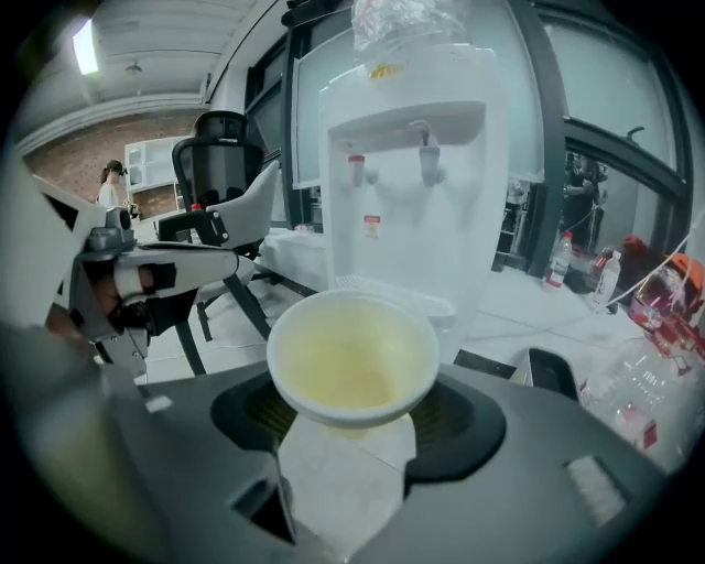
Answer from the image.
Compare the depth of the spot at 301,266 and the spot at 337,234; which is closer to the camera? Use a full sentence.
Of the spot at 301,266 and the spot at 337,234, the one in front from the camera's view is the spot at 337,234.
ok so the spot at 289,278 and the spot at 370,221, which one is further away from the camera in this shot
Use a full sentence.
Of the two, the spot at 289,278 and the spot at 370,221, the farther is the spot at 289,278.
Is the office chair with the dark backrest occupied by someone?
No, nobody is sitting in it.
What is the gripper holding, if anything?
A whitish, round-rimmed cup
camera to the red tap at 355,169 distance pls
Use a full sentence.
The estimated depth of the red tap at 355,169 from the camera is 220 mm.
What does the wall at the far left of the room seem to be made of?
It seems to be made of brick.
